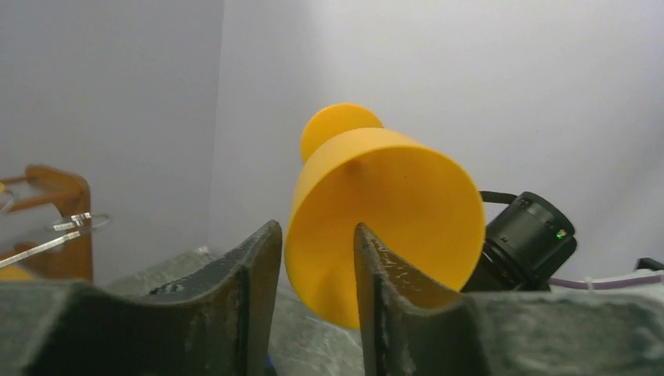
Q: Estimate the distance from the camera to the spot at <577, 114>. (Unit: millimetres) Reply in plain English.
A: The spot at <577, 114> sits 538 mm from the camera.
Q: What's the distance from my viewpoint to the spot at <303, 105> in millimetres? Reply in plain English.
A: From where the picture was taken, the spot at <303, 105> is about 752 mm away.
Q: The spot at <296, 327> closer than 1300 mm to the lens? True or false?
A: True
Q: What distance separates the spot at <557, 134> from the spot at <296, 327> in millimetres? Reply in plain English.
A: A straight line from the spot at <557, 134> to the spot at <296, 327> would be 601 mm long.
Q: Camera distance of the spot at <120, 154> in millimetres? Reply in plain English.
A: The distance from the camera to the spot at <120, 154> is 674 mm.
